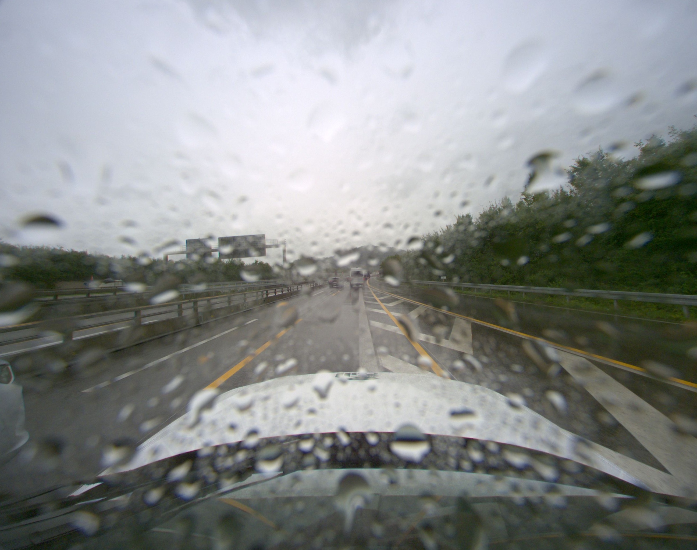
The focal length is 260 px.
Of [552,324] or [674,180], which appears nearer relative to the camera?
[674,180]

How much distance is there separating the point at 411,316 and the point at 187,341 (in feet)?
24.3

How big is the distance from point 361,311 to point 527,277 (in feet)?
46.5

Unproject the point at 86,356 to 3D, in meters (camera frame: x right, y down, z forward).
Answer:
(-5.10, 1.56, 4.99)

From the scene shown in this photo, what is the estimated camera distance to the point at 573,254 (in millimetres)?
15976

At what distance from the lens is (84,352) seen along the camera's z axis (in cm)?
490

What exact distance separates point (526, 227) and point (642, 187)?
18.8 ft

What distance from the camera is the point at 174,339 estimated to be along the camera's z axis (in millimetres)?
7657

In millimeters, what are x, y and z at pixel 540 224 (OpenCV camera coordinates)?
(12040, -3097, 16810)

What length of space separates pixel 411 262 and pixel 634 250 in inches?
1635

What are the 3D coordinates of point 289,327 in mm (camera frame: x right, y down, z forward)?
(-1956, 1623, 7964)

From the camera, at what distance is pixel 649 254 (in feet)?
39.0

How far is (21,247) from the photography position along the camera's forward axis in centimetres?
3269

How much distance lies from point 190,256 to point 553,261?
2205 inches

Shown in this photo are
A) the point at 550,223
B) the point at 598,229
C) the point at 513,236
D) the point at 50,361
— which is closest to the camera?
the point at 50,361

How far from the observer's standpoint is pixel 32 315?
10860mm

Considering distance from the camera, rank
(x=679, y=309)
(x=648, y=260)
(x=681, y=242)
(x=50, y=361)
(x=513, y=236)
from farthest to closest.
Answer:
(x=513, y=236), (x=648, y=260), (x=681, y=242), (x=679, y=309), (x=50, y=361)

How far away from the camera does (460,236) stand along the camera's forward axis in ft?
92.0

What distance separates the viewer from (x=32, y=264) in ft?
101

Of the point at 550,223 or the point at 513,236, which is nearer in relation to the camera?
the point at 550,223

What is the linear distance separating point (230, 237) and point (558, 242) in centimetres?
4974

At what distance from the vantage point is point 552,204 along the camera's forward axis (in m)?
16.7
